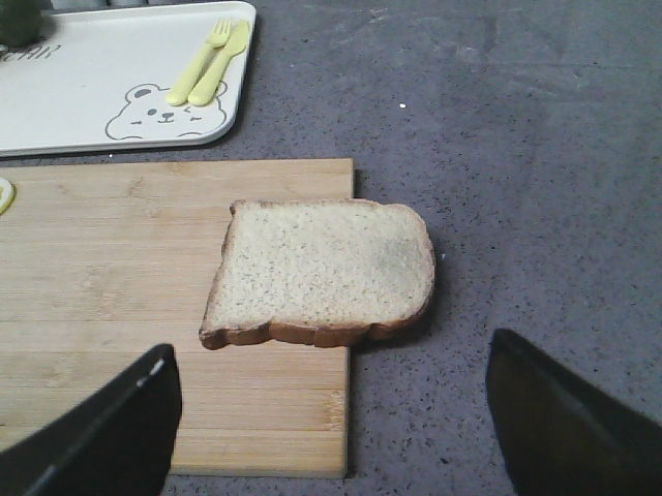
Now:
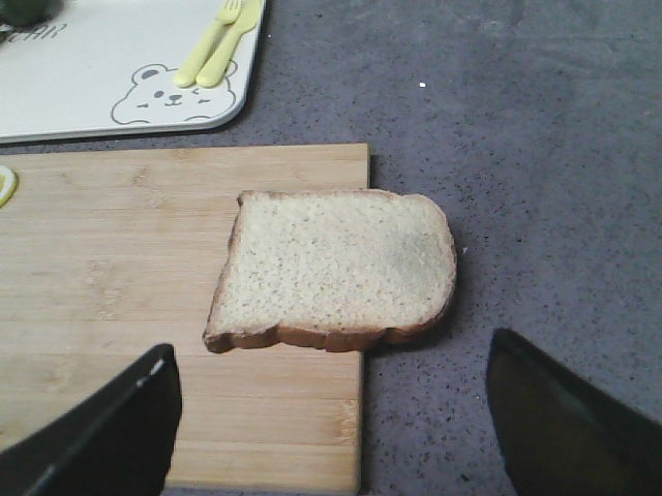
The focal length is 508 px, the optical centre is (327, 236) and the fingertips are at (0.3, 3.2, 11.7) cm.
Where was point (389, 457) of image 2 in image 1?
[374, 443]
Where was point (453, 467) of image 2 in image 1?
[433, 451]
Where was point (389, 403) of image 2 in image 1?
[374, 395]
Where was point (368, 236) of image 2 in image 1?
[354, 241]
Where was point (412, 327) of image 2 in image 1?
[394, 322]
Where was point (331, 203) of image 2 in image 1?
[319, 211]
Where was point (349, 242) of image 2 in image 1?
[335, 247]
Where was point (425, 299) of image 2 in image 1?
[407, 298]
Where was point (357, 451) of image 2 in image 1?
[344, 436]
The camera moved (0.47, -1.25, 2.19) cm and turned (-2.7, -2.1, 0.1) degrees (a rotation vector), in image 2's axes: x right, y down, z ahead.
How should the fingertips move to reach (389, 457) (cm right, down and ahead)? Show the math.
Match in image 1: (374, 443)
Lens distortion: small
Corrected for the turn = (374, 443) rotated by (2.7, 2.1, -0.1) degrees = (392, 416)
Parallax in y = 416 - 457 = -41 px
Pixels from centre = 416 - 236 = 180 px
Depth = (focal length · move down - pixels from centre · move ahead) / parallax = (508 · (-1.25) - 180 · 2.19) / (-41) = (-635 - 394.2) / (-41) = -1029.2 / (-41) = 25.1 cm
Right of the camera = (x - centre x) · depth / focal length = (389 - 327) · 25.1 / 508 = 3.1 cm
Down from the camera = (y - centre y) · depth / focal length = (457 - 236) · 25.1 / 508 = 10.9 cm
From the fingertips = (right, down, depth) - fingertips = (3.1, 10.9, 25.1) - (0.3, 3.2, 11.7) = (2.8, 7.7, 13.4) cm
Between the fingers? no
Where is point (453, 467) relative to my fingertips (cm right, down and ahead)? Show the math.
Match in image 1: (433, 451)
Lens distortion: small
Corrected for the turn = (433, 451) rotated by (2.7, 2.1, -0.1) degrees = (451, 425)
Parallax in y = 425 - 467 = -42 px
Pixels from centre = 425 - 236 = 189 px
Depth = (focal length · move down - pixels from centre · move ahead) / parallax = (508 · (-1.25) - 189 · 2.19) / (-42) = (-635 - 413.91) / (-42) = -1048.91 / (-42) = 25.0 cm
Right of the camera = (x - centre x) · depth / focal length = (453 - 327) · 25.0 / 508 = 6.2 cm
Down from the camera = (y - centre y) · depth / focal length = (467 - 236) · 25.0 / 508 = 11.4 cm
From the fingertips = (right, down, depth) - fingertips = (6.2, 11.4, 25.0) - (0.3, 3.2, 11.7) = (5.9, 8.2, 13.3) cm
Between the fingers? no
